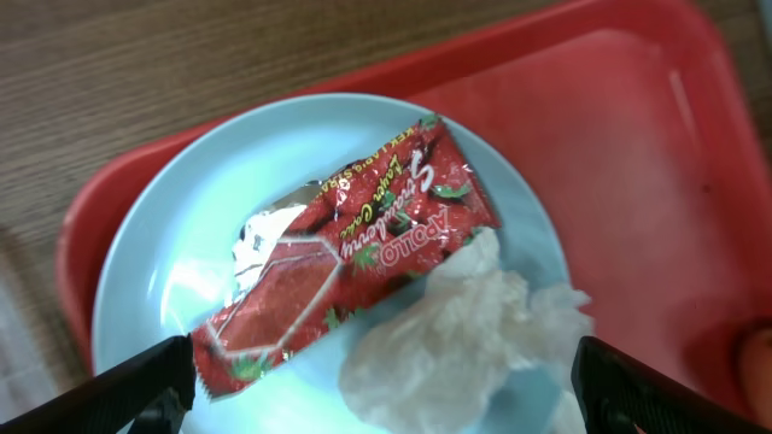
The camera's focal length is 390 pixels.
(1) Does the direction the gripper faces take it within 2 centimetres of the red printed wrapper at (x=398, y=210)? (yes/no)
Solution: Yes
(2) Which horizontal and vertical shift centers the end effector on the white tissue at (x=430, y=363)?
Solution: 1.8 centimetres to the right, 4.7 centimetres down
(3) How far forward until the jaws are level with the white tissue at (x=430, y=363)?
Solution: 4.3 centimetres
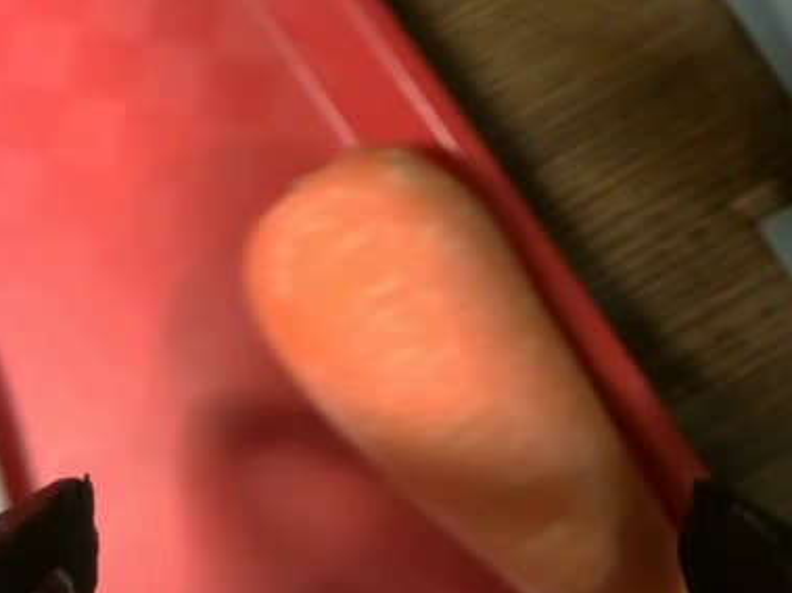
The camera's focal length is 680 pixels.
(4) Does the direction the gripper faces take it within 5 centimetres of the red tray at (x=47, y=76)? (yes/no)
Solution: No
(5) Which horizontal and vertical shift centers the end effector on the orange carrot at (x=408, y=326)?
Solution: 0.3 centimetres to the right, 2.6 centimetres up
(6) How far forward until the jaws are level with the red tray at (x=47, y=76)?
Solution: 5.7 centimetres
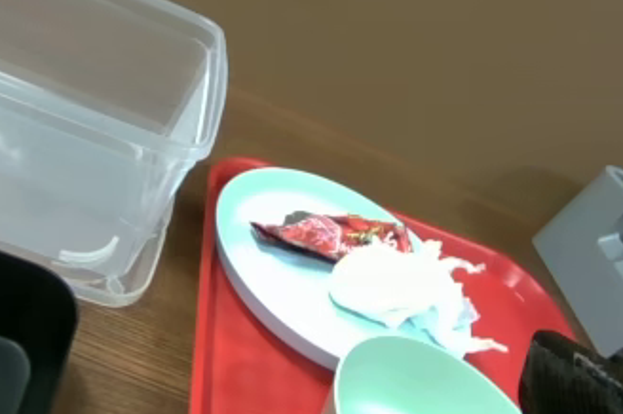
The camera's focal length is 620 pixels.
(7) How far forward until the jaws are level with the white tissue at (x=392, y=285)?
Solution: 26.9 centimetres
